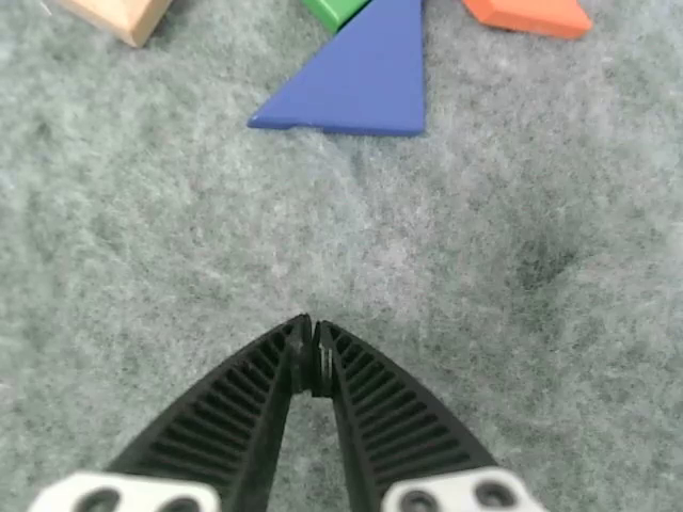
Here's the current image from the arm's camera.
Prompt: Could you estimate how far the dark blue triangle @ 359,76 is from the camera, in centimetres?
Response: 13.1cm

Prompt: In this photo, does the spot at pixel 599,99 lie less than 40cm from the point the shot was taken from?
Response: Yes

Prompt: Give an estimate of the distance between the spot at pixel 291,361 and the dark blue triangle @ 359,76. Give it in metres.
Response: 0.078m

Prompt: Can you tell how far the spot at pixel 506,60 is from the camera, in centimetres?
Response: 14.9cm

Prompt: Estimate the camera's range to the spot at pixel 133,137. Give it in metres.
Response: 0.127m

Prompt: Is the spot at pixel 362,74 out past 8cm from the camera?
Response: Yes

